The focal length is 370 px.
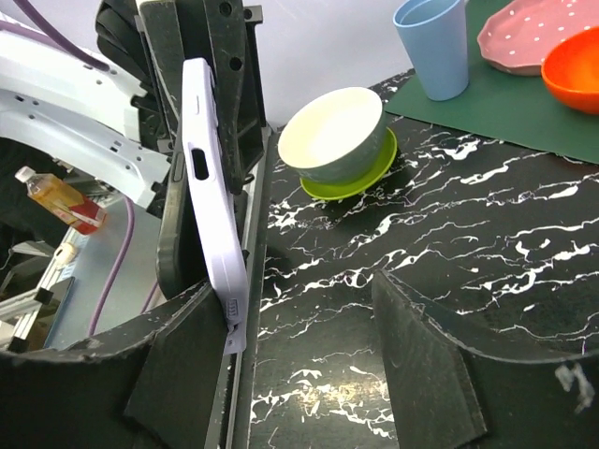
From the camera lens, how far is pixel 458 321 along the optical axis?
91 mm

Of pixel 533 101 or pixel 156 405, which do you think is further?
pixel 533 101

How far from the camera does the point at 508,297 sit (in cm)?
33.5

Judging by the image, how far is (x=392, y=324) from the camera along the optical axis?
4.57 inches

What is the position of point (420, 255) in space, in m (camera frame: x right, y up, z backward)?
(0.130, -0.030, -0.404)

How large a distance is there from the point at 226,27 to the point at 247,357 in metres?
0.351

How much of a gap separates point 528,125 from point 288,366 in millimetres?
398

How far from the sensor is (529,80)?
1.559 feet

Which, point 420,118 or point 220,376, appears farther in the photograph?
point 420,118

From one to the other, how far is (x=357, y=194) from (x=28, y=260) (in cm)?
249.7

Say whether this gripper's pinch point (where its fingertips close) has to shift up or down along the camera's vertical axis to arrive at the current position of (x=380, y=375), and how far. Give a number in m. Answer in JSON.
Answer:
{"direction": "down", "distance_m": 0.122}

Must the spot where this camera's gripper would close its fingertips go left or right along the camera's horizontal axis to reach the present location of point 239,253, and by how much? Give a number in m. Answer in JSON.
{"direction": "left", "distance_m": 0.021}

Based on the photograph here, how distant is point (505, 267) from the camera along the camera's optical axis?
0.352m

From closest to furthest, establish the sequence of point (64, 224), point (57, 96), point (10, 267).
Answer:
point (57, 96) → point (64, 224) → point (10, 267)

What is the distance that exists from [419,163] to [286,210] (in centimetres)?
20.3

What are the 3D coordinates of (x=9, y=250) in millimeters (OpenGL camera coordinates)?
(-1324, -98, -1636)

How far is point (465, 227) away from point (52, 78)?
1.438 ft

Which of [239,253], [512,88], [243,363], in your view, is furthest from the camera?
[512,88]

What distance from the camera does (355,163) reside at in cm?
46.7

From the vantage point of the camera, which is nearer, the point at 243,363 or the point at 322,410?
the point at 322,410

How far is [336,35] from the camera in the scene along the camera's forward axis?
0.630m

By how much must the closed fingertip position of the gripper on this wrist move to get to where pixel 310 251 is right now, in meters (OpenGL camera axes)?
(0.011, -0.011, -0.339)

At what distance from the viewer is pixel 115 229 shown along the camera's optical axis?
793mm

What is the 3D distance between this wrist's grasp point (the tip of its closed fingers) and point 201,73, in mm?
117

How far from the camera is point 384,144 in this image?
506 mm

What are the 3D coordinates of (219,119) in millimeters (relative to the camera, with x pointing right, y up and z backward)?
(-47, 62, -206)

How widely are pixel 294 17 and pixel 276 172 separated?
0.261 m
